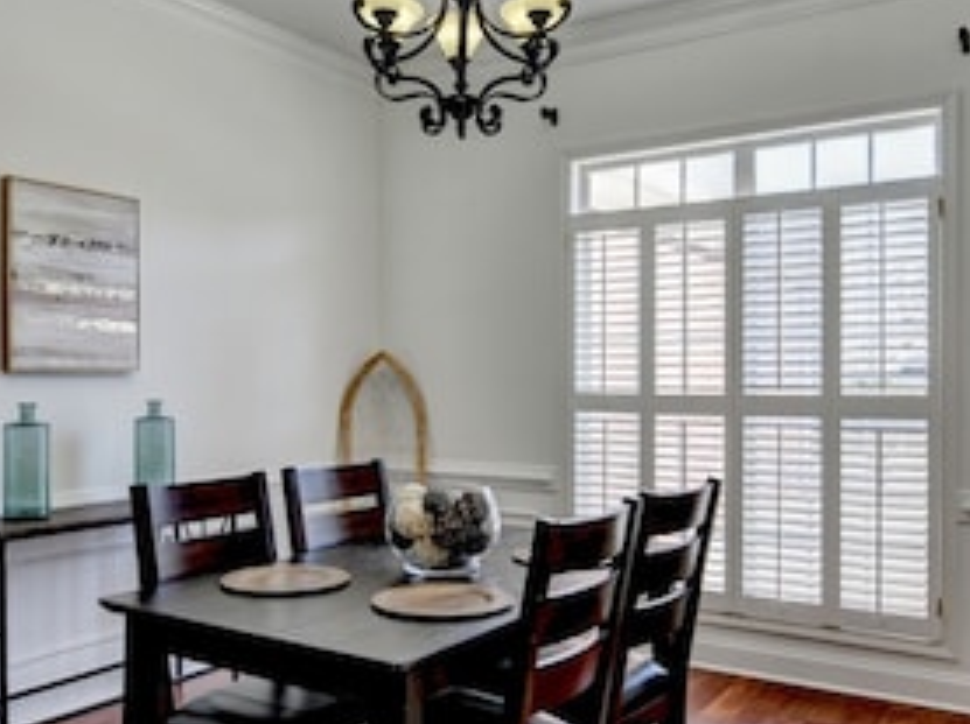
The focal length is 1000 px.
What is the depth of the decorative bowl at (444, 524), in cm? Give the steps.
Edges: (386, 530), (501, 530)
Real size ≈ 29.1 cm
Size in pixels = 501 - 386 = 115 px
Distance = focal length · real size / size in pixels = 1000 · 29.1 / 115 = 253.0 cm
